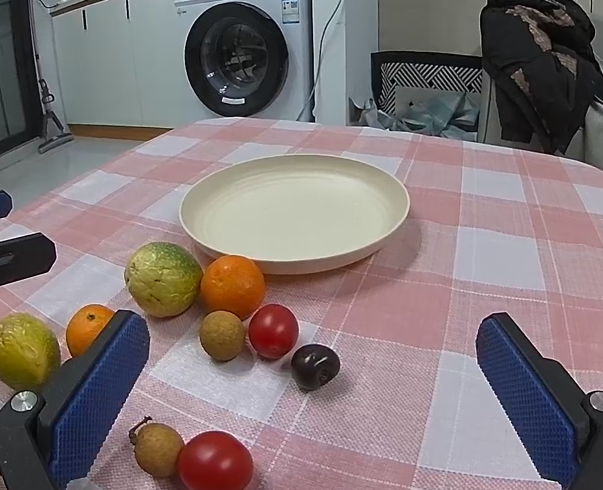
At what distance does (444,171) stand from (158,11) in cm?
192.0

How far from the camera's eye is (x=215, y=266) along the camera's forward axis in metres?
0.246

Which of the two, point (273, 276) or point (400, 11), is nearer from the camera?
point (273, 276)

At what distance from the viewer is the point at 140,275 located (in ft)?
0.756

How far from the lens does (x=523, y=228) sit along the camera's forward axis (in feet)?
1.085

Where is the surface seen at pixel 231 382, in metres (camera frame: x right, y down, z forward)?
(-0.039, 0.077, 0.210)

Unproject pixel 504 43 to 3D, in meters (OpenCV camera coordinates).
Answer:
(0.650, -0.628, 1.022)

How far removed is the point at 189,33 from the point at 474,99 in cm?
154.9

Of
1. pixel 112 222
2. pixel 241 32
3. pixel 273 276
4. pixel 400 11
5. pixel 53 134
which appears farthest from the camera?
pixel 53 134

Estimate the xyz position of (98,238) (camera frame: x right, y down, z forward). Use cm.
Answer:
(-19.3, -0.3, 34.3)

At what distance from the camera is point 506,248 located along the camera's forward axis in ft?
1.002

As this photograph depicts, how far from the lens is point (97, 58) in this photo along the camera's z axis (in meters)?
2.101

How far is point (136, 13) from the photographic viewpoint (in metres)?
1.791

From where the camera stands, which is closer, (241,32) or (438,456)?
(438,456)

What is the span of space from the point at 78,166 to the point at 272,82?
132.2 centimetres

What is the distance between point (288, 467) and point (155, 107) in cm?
222.8

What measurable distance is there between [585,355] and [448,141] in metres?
0.410

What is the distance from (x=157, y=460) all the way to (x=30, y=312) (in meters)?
0.183

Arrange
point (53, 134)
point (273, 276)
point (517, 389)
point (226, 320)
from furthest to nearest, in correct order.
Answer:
point (53, 134), point (273, 276), point (226, 320), point (517, 389)

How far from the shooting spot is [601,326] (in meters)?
0.215

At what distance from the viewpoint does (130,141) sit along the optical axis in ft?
7.562

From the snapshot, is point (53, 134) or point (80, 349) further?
point (53, 134)

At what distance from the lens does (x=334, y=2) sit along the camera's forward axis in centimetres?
133.0
